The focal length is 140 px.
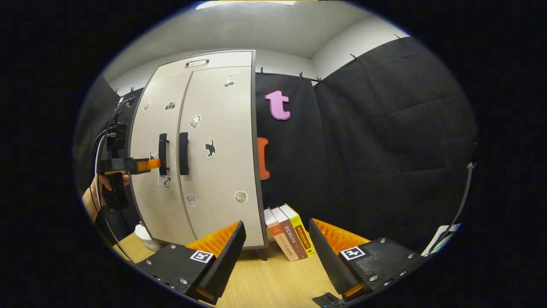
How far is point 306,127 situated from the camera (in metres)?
0.992

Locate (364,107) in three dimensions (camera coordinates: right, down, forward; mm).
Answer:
(565, -355, 655)

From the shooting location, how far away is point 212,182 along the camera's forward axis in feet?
1.315

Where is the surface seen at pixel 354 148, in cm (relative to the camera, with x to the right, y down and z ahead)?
(52.4, -6.7, 78.0)

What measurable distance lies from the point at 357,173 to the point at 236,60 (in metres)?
0.984

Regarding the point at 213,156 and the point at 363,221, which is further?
the point at 363,221

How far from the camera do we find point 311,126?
3.257 ft

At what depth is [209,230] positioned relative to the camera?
0.381m

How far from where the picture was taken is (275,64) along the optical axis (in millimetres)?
1395

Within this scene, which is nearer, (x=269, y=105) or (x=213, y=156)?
(x=213, y=156)

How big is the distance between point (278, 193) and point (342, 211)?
50.2cm

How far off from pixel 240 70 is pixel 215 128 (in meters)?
0.308

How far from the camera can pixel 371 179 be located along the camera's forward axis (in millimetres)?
650

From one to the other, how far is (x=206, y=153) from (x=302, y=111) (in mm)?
860

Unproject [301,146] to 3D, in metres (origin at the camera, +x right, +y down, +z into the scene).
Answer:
(0.197, -0.092, 0.964)

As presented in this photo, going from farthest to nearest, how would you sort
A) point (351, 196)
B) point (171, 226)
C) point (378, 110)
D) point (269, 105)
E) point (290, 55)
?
1. point (290, 55)
2. point (269, 105)
3. point (351, 196)
4. point (378, 110)
5. point (171, 226)

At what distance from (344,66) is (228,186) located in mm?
1173

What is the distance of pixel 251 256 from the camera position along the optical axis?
1.513 ft

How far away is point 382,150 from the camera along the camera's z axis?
1.927 ft

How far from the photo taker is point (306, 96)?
103.1 cm

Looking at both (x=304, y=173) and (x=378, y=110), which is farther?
(x=304, y=173)

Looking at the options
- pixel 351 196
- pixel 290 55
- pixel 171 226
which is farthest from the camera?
pixel 290 55

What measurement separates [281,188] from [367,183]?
0.572 m
